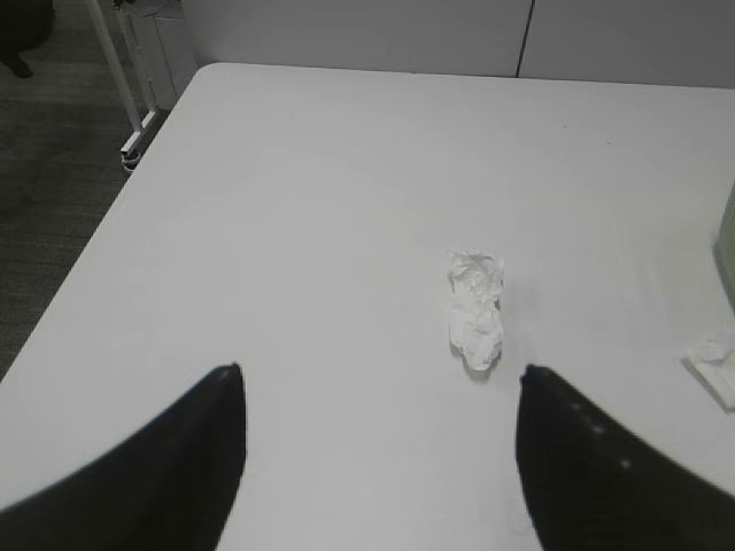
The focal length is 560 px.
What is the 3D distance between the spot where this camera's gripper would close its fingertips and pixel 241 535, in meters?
0.261

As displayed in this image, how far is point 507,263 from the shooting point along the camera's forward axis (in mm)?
482

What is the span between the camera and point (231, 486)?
11.0 cm

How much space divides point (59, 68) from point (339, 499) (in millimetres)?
2057

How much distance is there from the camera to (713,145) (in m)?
0.601

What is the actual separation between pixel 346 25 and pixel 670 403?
0.520 m

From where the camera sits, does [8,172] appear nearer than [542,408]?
No

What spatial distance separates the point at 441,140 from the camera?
599 mm

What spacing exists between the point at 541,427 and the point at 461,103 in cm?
58.8

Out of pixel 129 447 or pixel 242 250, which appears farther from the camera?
pixel 242 250

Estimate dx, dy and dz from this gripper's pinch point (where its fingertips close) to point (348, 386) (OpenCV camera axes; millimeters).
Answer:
(-18, 57, 279)

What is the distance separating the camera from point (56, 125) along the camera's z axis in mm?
1712

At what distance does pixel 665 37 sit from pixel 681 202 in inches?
9.01

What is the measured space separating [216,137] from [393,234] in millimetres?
233

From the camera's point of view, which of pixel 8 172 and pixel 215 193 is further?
pixel 8 172

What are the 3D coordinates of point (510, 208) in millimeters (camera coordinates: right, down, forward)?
(131, -48, 529)

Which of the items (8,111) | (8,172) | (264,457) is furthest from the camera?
(8,111)

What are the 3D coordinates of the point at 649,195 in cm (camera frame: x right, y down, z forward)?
(26.7, -6.1, 54.4)

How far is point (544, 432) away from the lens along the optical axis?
102 mm

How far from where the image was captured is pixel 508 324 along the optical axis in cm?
43.8

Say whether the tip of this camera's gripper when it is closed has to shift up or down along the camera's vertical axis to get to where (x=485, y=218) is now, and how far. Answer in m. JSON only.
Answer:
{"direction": "up", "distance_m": 0.070}

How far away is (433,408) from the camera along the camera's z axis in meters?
0.389

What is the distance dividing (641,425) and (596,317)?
0.091 meters

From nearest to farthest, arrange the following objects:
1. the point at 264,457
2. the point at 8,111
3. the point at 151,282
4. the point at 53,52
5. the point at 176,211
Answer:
the point at 264,457
the point at 151,282
the point at 176,211
the point at 8,111
the point at 53,52

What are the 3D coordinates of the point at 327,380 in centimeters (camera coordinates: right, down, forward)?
(-3.1, 8.6, 40.2)

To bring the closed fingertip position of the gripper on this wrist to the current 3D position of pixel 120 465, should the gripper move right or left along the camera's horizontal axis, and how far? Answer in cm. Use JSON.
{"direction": "left", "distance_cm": 3.7}

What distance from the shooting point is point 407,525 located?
33.8 centimetres
